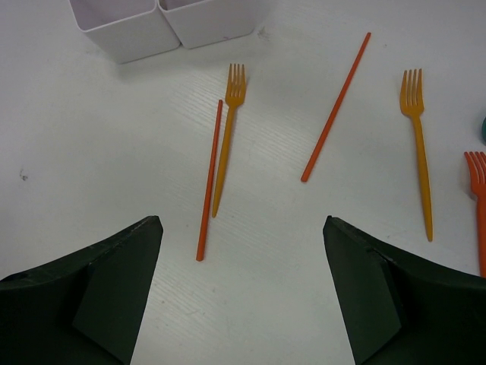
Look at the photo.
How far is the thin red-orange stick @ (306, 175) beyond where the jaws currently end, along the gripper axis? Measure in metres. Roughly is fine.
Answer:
0.14 m.
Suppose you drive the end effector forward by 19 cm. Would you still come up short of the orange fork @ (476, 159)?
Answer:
No.
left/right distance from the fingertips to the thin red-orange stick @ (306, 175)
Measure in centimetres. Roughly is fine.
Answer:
Right 7 cm.
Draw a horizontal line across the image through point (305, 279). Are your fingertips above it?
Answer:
Yes.
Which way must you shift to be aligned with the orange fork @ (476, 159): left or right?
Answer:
Right.
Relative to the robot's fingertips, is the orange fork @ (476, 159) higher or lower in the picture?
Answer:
Higher.
